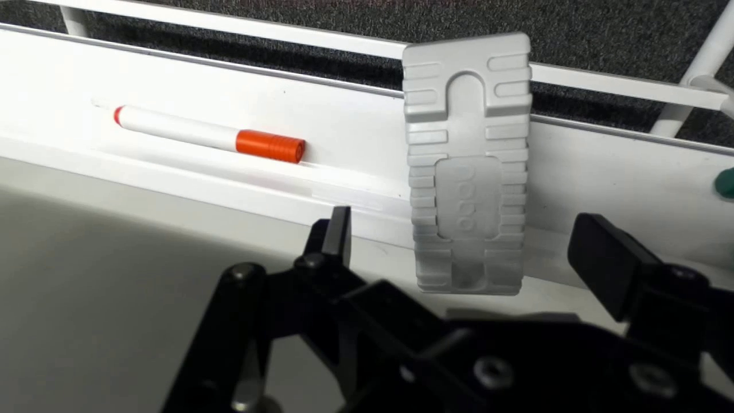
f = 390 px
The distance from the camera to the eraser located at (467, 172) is 177 millimeters.
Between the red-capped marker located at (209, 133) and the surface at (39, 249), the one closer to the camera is the red-capped marker located at (209, 133).
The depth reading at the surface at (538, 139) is 228 millimeters.
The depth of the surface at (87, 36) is 927 millimeters.
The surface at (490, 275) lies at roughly 199 millimeters from the camera.
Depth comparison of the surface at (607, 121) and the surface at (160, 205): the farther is the surface at (607, 121).
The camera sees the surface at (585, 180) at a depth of 235 millimeters.
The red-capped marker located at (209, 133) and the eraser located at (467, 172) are 178 millimeters apart.
